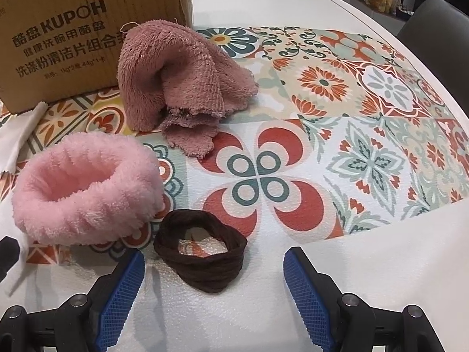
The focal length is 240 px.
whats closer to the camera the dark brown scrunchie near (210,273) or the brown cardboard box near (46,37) The dark brown scrunchie.
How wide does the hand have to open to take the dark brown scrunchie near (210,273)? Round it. Approx. 2 in.
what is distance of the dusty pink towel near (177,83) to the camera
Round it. Approx. 6 in.
